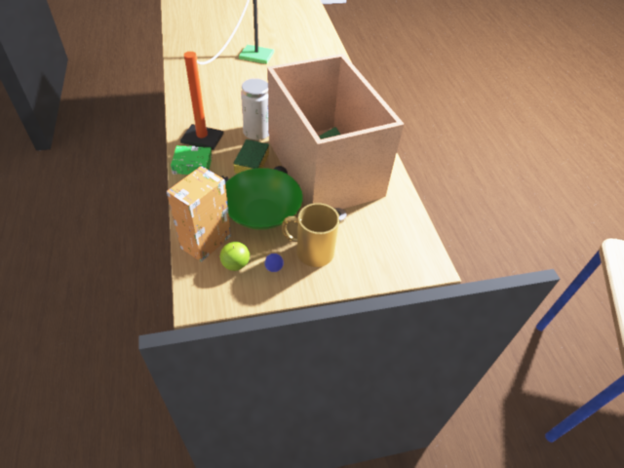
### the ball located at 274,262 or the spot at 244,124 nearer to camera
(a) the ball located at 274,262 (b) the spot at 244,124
(a)

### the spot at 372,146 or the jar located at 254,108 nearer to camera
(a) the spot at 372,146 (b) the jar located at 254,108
(a)

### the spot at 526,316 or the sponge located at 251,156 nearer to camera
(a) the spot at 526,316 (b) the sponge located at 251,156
(a)

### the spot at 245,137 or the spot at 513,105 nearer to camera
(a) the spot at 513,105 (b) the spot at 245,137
(b)

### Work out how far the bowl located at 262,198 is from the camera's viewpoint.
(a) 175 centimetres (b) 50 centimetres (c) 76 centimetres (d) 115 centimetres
(d)

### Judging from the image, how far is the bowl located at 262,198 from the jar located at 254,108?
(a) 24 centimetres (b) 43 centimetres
(a)

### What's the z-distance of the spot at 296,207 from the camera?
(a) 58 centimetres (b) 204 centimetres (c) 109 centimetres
(c)

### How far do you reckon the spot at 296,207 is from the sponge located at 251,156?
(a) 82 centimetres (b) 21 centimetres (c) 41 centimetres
(b)

